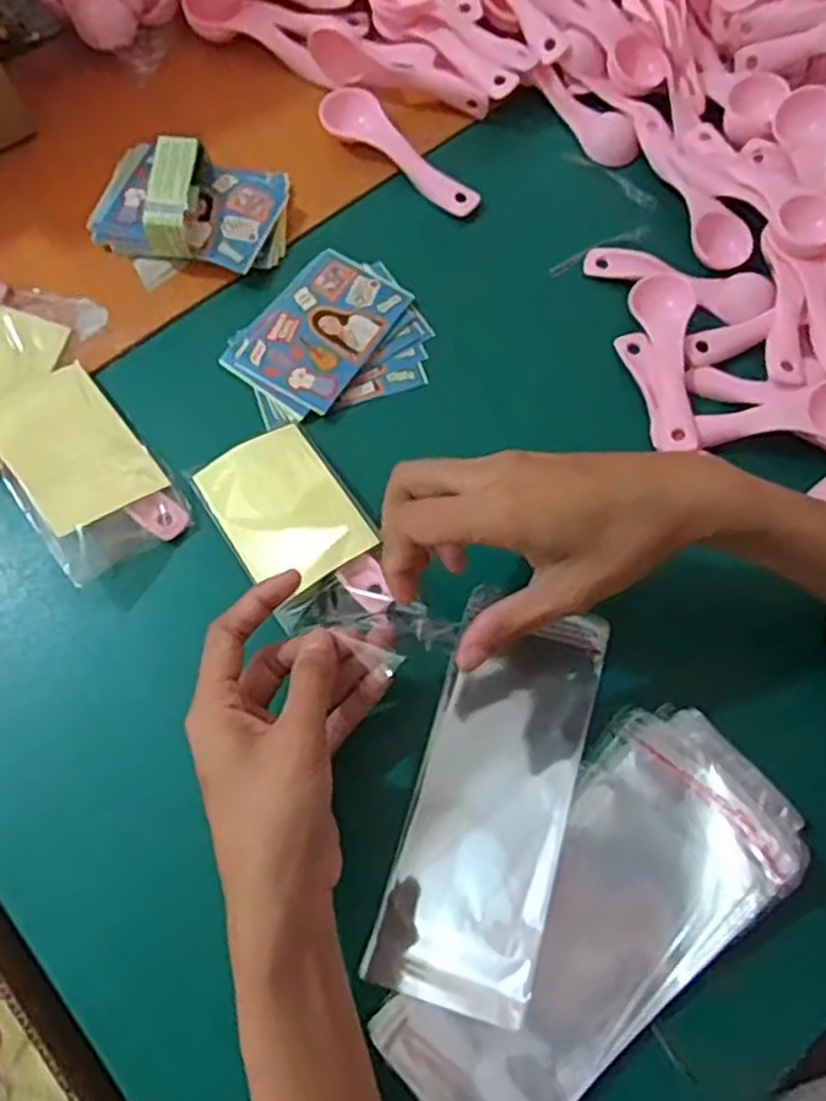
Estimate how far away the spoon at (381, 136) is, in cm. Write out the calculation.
Edges: (324, 96), (480, 202)
True size across the line of sight ≈ 11.5 cm
Size in the image = √((480 − 324)² + (202 − 96)²) = 189 px
Focal length ≈ 770 px
Distance from the camera = focal length × true size ÷ size in the image = 770 × 11.5 ÷ 189 = 46.9 cm
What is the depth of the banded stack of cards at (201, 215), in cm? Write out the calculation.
Edges: (89, 217), (286, 246)
True size across the line of sight ≈ 11.4 cm
Size in the image = √((286 − 89)² + (246 − 217)²) = 199 px
Distance from the camera = focal length × true size ÷ size in the image = 770 × 11.4 ÷ 199 = 44.1 cm
